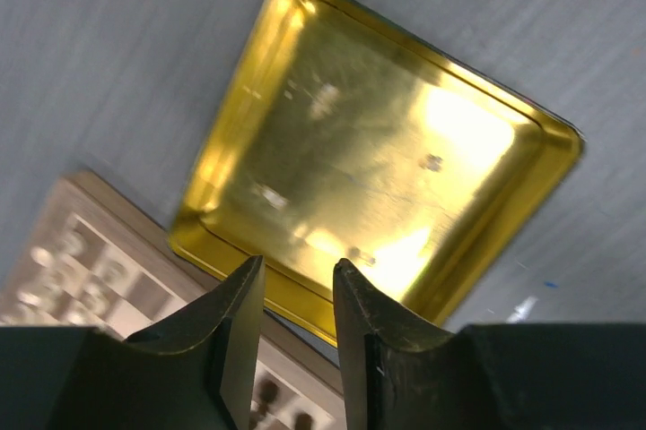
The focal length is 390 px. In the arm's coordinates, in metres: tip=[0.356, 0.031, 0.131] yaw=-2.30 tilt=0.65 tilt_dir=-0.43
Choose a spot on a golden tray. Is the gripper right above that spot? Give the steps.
Golden tray: at (380, 161)
Spot straight below the gripper: (337, 203)
Gap right in the image ≈ 0.027 m
Gap up in the image ≈ 0.028 m
Image right, in the arm's axes = (cos(yaw), sin(yaw)) = (cos(-2.30), sin(-2.30)) = (-0.666, -0.746)
Image up, in the arm's axes = (-sin(yaw), cos(yaw)) = (0.746, -0.666)
Move = gap right · image right + gap up · image up = 0.027 · (-0.666, -0.746) + 0.028 · (0.746, -0.666) = (0.003, -0.039) m
Goal = tip + move = (0.356, 0.031) + (0.003, -0.039) = (0.359, -0.008) m
Length of the move = √(0.003² + (-0.039)²) = 0.039 m
Lined up (within 0.02 m)? 0.039 ≥ 0.02, so no
